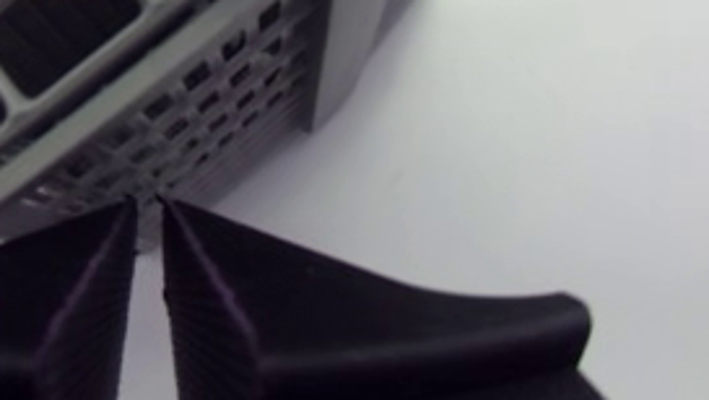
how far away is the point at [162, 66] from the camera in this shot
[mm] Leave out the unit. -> 72
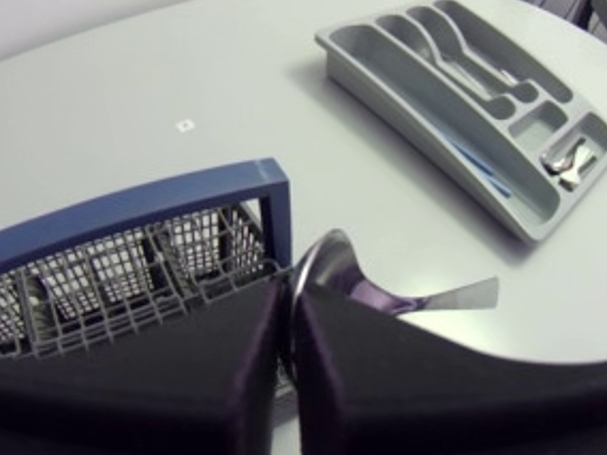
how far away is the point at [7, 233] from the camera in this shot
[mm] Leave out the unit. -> 173
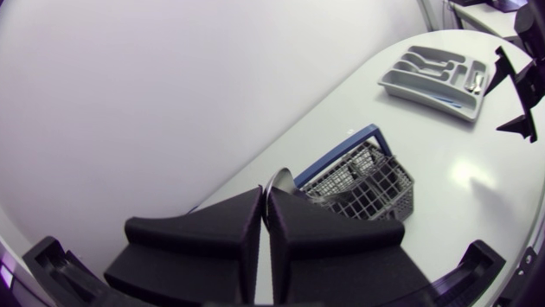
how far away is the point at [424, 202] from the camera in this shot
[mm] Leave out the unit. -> 308
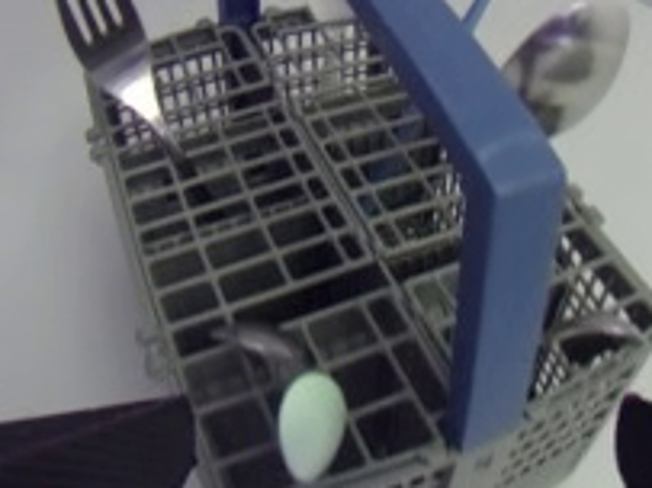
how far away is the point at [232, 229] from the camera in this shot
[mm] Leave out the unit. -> 240
